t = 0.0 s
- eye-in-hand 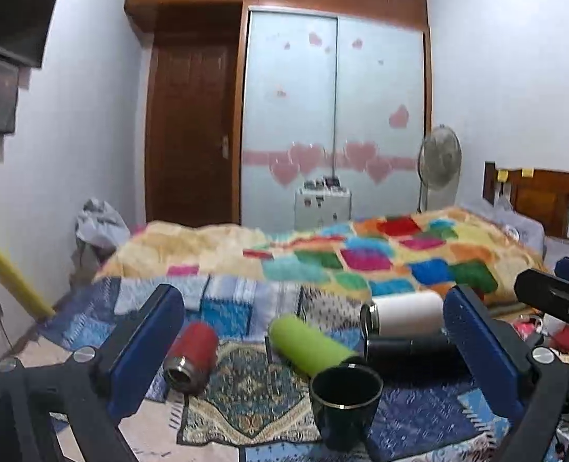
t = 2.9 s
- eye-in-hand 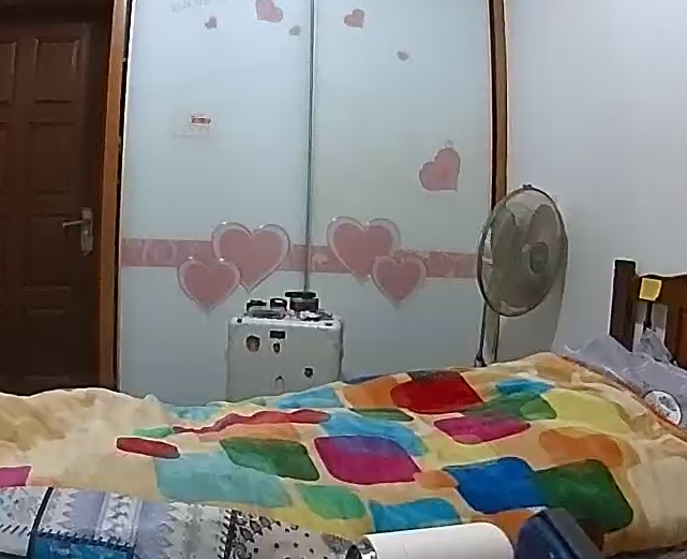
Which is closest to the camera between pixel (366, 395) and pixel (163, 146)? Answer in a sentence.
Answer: Pixel (366, 395) is nearer the lens.
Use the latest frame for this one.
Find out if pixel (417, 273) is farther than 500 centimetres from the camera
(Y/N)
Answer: N
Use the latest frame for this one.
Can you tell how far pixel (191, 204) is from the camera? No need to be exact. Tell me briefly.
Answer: 235 centimetres, roughly.
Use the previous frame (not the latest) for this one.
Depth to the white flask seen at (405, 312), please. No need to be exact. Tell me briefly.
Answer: 49 centimetres from the camera.
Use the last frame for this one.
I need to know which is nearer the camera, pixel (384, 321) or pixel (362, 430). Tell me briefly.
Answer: Looks like pixel (362, 430).
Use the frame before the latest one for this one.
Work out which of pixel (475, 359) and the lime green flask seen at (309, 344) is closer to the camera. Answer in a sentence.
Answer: Pixel (475, 359) sits closer.
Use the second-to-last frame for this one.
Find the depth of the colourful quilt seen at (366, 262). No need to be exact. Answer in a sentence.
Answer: The colourful quilt seen at (366, 262) sits about 101 centimetres away.
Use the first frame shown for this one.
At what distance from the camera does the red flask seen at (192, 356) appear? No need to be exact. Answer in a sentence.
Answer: That's 40 centimetres.
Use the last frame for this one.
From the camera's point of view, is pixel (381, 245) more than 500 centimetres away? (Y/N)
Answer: N
